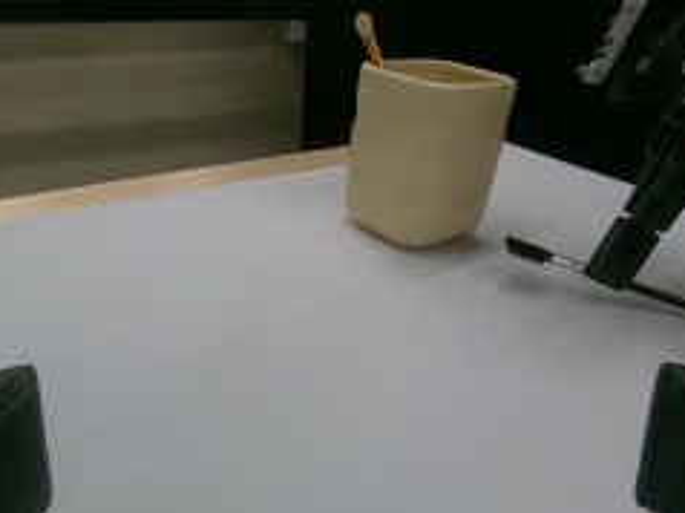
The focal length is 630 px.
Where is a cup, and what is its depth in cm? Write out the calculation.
Position in the image: (430, 148)
Edge pixels: (352, 144), (495, 163)
Apparent span = sqrt((495 - 352)^2 + (163 - 144)^2) = 144 px
Physical span: about 9.7 cm
Depth = focal length * physical span / apparent span = 630 * 9.7 / 144 = 42.4 cm
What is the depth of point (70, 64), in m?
1.44
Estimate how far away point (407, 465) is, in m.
0.26
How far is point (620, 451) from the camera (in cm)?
27.4
